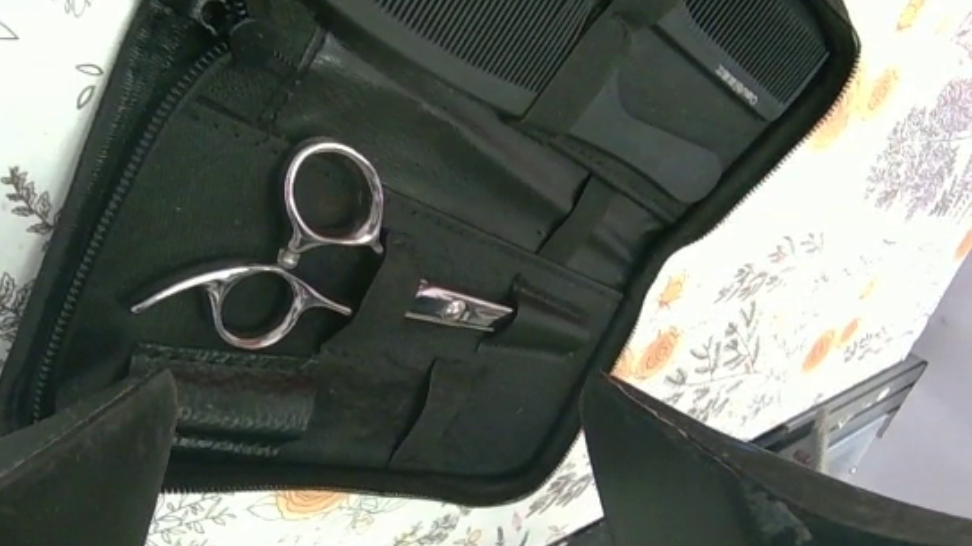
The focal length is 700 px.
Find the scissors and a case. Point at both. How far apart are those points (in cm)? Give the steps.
Scissors: at (437, 305), depth ≈ 21.3 cm
Case: at (571, 59), depth ≈ 18.5 cm
Difference across the image ≈ 7.3 cm
Depth difference = 21.3 - 18.5 = 2.8 cm
Distance = sqrt(difference across the image^2 + depth difference^2) = sqrt(7.3^2 + 2.8^2) = 7.8 cm
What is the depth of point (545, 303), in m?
0.251
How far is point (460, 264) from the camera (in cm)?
21.6
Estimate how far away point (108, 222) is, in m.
0.145
